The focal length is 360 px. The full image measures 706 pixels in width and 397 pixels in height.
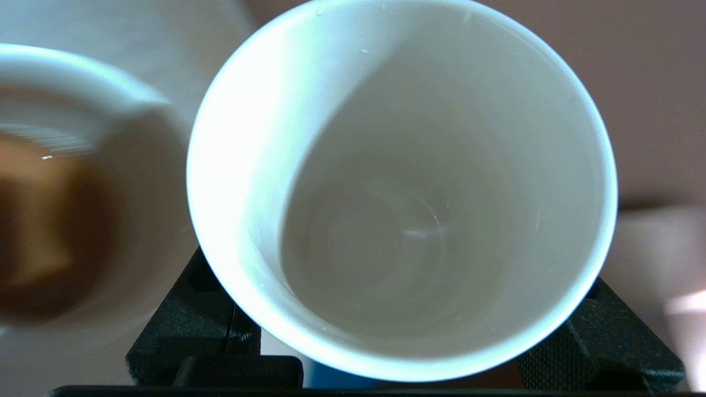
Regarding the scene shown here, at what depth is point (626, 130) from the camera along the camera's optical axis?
39.5 cm

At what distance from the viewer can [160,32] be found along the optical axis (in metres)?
0.259

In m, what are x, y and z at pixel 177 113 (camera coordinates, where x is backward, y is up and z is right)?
(-0.259, 0.062, -0.129)

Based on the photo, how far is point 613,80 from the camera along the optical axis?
0.353 meters

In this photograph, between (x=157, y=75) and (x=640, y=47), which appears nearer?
(x=157, y=75)

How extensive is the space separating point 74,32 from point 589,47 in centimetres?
41.1

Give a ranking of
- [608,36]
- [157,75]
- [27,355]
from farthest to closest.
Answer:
[608,36] → [157,75] → [27,355]

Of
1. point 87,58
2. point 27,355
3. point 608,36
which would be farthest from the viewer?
point 608,36

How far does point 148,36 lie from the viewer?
0.250 m

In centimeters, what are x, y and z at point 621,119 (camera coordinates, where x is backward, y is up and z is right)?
(-38.6, 8.7, 29.5)

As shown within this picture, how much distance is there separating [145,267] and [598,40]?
0.416 metres

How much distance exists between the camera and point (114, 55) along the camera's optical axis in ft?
0.740

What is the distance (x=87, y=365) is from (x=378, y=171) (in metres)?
0.180

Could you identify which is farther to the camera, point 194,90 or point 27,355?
point 194,90

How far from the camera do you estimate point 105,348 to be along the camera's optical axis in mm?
186

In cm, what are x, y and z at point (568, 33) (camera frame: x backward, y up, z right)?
(-32.5, 15.3, 19.9)

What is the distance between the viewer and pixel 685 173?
429 mm

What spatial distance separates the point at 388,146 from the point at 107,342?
0.610 ft

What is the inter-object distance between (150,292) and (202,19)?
0.736ft

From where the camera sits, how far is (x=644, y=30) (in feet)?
1.017

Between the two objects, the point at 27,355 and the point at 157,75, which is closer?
the point at 27,355

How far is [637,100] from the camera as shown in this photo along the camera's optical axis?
36.4 centimetres

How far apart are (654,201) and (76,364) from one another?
2.072ft
